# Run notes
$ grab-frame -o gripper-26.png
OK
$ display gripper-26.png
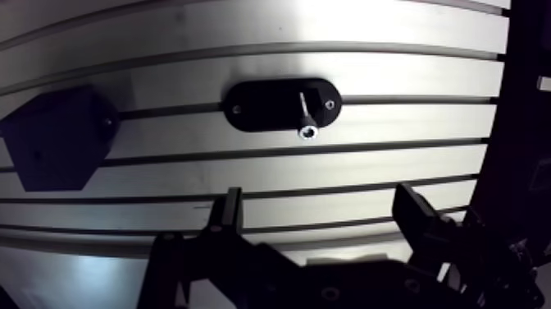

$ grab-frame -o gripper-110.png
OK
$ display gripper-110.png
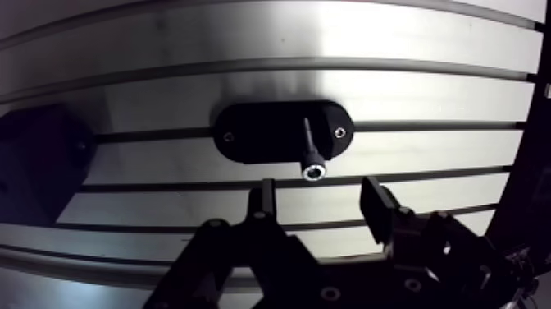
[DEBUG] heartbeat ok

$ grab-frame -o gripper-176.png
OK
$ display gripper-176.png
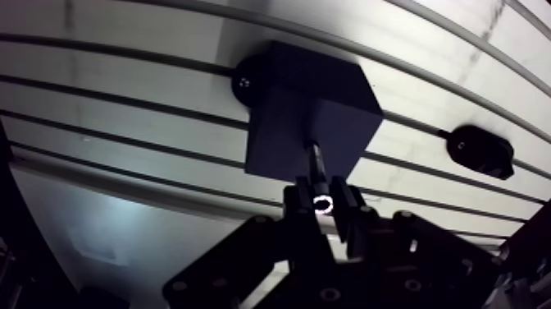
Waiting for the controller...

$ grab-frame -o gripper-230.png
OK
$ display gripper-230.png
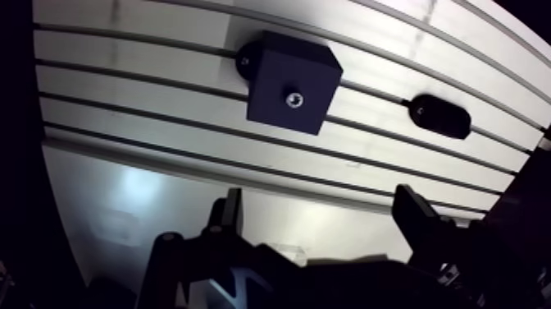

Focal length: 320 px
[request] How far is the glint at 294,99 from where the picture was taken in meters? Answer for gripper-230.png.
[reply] 0.289 metres
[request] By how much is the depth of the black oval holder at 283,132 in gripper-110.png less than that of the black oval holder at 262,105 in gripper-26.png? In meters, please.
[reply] 0.044 metres
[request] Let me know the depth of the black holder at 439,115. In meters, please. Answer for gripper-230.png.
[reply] 0.350 metres
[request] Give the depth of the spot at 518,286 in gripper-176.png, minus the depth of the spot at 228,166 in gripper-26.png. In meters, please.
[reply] 2.458 metres
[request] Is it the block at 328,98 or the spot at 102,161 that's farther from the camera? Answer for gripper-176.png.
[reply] the spot at 102,161
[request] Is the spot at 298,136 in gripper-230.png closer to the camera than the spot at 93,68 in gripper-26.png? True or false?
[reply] false
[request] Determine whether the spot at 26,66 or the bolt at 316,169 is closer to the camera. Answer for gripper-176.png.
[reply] the bolt at 316,169
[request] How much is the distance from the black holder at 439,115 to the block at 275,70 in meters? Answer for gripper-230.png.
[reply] 0.226 metres
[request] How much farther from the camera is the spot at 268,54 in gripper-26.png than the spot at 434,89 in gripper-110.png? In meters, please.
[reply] 0.039 metres
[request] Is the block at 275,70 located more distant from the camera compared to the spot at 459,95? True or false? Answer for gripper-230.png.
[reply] false
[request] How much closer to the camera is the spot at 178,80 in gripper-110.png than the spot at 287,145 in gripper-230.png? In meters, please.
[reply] 0.195 metres
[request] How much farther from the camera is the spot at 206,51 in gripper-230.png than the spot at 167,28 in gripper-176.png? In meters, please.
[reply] 0.115 metres
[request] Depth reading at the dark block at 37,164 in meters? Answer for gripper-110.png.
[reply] 0.185 metres
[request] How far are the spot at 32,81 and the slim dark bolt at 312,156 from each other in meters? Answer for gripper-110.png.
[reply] 0.236 metres
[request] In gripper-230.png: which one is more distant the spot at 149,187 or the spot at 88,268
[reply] the spot at 88,268
